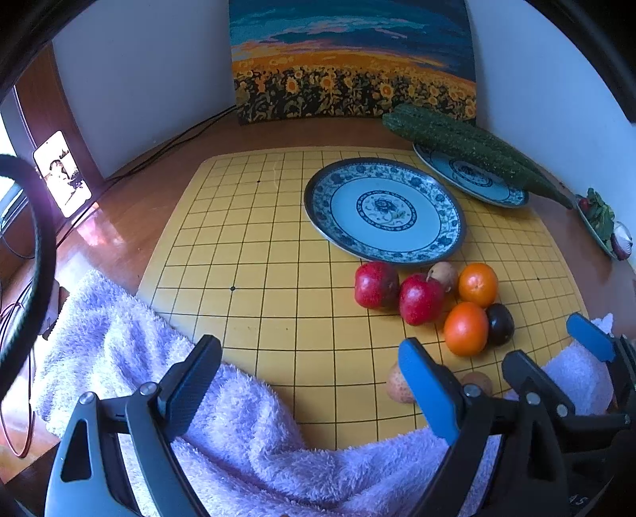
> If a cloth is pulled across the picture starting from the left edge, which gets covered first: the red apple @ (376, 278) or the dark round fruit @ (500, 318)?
the red apple
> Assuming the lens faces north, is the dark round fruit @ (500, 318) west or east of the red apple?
east
